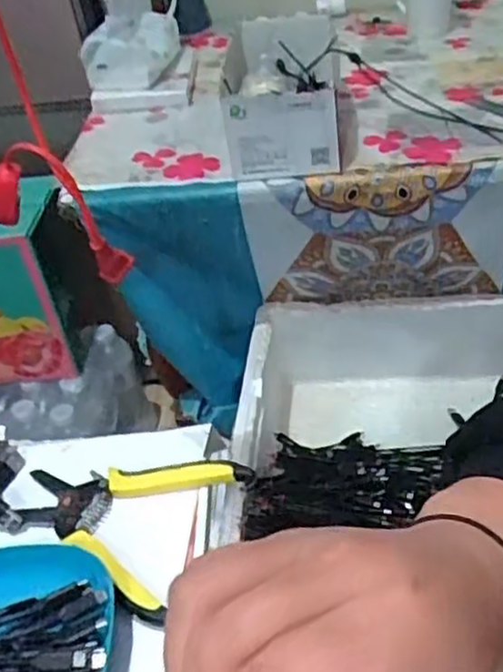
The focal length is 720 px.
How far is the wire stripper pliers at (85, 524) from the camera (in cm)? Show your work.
Opposite edges: (31, 474), (252, 474)
True span parallel to the image plane ≈ 15.1 cm
Span in pixels = 252 - 31 = 221 px
Depth = focal length * true span / span in pixels = 720 * 15.1 / 221 = 49.2 cm
